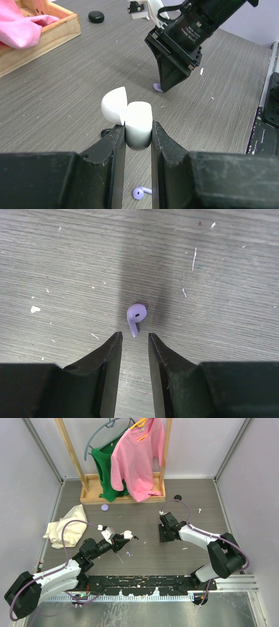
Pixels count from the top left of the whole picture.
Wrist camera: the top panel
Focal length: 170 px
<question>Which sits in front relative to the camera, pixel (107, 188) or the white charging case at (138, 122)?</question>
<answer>pixel (107, 188)</answer>
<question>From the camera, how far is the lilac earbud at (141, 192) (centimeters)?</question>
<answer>approx. 24.2 centimeters</answer>
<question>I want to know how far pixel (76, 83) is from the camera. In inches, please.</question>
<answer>approx. 14.3 inches</answer>
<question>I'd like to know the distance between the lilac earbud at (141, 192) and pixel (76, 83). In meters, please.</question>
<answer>approx. 0.250 meters</answer>
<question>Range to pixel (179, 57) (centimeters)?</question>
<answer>approx. 29.3 centimeters</answer>
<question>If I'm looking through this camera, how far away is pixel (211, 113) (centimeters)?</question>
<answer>approx. 35.9 centimeters</answer>
